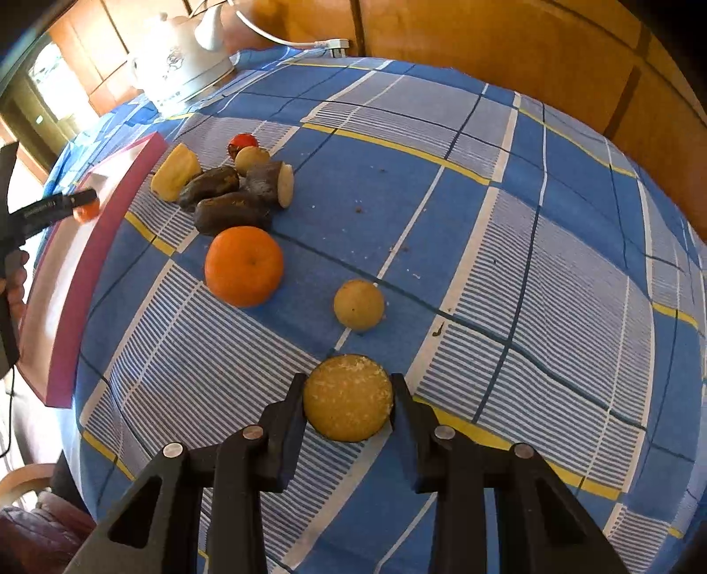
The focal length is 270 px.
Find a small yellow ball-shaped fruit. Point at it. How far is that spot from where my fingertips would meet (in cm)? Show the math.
Where the fingertips would meet: at (349, 383), depth: about 12.9 cm
Small yellow ball-shaped fruit: at (359, 304), depth: about 12.0 cm
Ahead = object depth - fingertip depth = 12.0 - 12.9 = -0.9 cm
Right of the fingertips: about 0.4 cm
Down from the fingertips: about -3.8 cm
Distance = sqrt(ahead^2 + right^2 + down^2) = sqrt((-0.9)^2 + 0.4^2 + (-3.8)^2) = 3.9 cm
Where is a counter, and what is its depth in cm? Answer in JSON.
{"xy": [553, 265], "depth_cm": 13.3}
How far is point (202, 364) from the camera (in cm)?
13.3
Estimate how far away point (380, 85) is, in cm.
21.8
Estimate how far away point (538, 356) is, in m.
0.117
